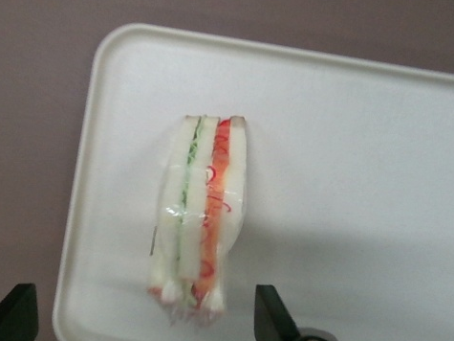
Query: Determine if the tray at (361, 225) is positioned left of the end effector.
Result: nope
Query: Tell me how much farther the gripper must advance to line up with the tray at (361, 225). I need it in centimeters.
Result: 11.3 centimeters or so.
